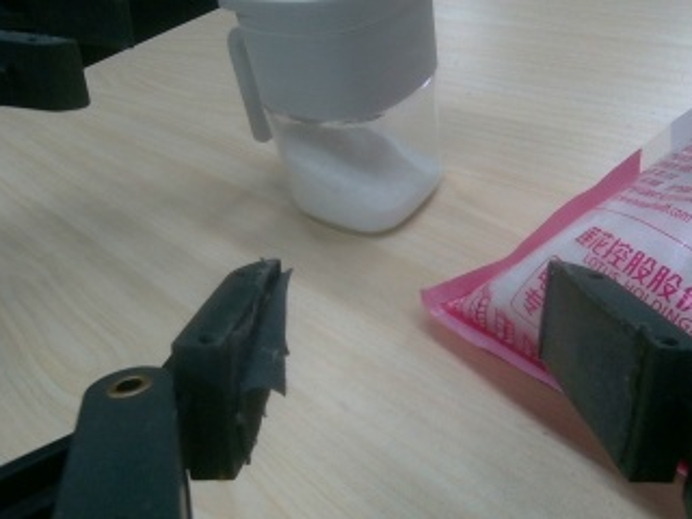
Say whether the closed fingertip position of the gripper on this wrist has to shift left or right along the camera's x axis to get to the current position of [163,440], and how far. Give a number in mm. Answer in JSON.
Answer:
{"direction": "left", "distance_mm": 36}

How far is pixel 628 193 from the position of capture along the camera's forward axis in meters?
0.156

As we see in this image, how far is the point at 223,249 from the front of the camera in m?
0.260

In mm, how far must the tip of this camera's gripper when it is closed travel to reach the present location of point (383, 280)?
111

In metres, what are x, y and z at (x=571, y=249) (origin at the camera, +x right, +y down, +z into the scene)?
(0.075, -0.003, 0.152)

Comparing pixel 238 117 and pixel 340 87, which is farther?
pixel 238 117

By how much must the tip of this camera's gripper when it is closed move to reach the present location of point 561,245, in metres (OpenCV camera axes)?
(0.060, -0.011, 0.046)

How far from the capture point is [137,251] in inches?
10.72

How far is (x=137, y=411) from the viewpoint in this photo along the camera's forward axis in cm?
6.0

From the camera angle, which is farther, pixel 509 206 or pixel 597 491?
pixel 509 206

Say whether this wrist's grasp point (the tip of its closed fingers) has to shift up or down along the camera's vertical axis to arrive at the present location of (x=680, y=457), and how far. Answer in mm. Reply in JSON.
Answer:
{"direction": "down", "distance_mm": 24}

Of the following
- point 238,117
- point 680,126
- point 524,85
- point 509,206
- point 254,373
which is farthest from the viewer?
point 238,117

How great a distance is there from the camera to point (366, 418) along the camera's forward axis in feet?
0.574

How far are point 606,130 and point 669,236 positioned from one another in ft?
0.606

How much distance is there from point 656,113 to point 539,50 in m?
0.123

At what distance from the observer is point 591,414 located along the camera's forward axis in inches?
3.17

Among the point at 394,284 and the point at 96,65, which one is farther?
the point at 96,65

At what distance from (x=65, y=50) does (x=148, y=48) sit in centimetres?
43.3

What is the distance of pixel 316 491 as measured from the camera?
160 mm

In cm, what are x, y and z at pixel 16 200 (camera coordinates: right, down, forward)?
(-23.2, -4.2, 34.1)

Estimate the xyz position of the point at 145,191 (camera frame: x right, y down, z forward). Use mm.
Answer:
(-132, -45, 318)

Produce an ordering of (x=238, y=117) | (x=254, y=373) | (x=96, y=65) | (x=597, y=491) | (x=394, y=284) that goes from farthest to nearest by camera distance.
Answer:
1. (x=96, y=65)
2. (x=238, y=117)
3. (x=394, y=284)
4. (x=597, y=491)
5. (x=254, y=373)

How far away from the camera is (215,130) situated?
363 mm

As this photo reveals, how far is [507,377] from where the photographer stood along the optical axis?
0.176m

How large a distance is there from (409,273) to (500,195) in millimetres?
73

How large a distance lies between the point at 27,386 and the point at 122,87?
340 millimetres

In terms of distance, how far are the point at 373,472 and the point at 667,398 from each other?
11.5 cm
